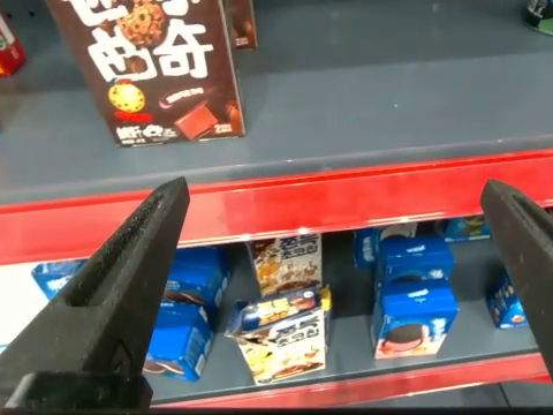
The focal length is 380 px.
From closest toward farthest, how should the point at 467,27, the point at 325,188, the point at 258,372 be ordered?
the point at 325,188, the point at 467,27, the point at 258,372

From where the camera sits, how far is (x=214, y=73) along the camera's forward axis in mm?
229

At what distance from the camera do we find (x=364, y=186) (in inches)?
9.15

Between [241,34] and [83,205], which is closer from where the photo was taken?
[83,205]

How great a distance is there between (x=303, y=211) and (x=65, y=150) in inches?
6.52

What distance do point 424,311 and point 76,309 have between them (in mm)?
446

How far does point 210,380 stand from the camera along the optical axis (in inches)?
19.94

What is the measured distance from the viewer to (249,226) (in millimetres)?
241

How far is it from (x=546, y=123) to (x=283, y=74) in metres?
0.203

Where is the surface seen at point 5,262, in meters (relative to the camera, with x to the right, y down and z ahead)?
(-0.171, 0.035, 0.249)

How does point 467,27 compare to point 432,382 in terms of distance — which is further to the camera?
point 432,382

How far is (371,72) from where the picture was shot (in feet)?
1.023

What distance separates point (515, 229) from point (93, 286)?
0.352 feet

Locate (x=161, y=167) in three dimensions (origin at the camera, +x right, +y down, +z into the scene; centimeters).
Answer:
(-7.2, -2.5, 24.5)

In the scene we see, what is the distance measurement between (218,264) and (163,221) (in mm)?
466

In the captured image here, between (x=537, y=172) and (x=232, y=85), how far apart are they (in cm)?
20.5

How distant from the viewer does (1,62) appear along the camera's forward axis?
335 mm

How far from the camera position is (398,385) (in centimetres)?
52.9

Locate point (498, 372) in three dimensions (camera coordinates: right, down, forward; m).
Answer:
(0.338, 0.252, 0.541)

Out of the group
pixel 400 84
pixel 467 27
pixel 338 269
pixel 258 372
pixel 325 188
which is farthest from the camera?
pixel 338 269

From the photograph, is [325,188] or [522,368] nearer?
[325,188]

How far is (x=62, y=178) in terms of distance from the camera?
0.797 ft

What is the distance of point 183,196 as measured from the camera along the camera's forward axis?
0.122 metres
